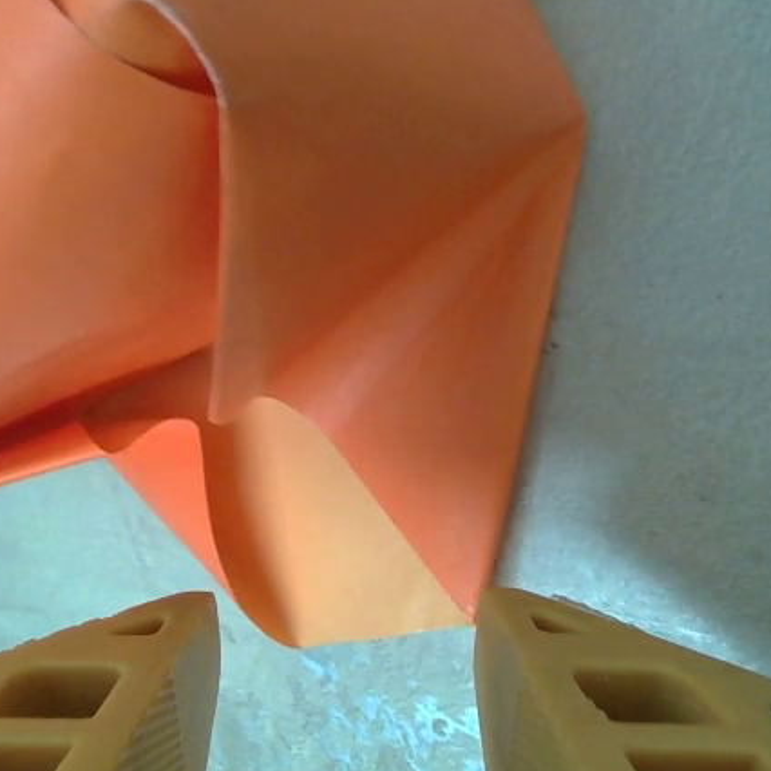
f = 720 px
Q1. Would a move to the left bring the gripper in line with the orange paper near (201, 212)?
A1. Yes

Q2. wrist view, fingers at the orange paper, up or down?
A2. Up

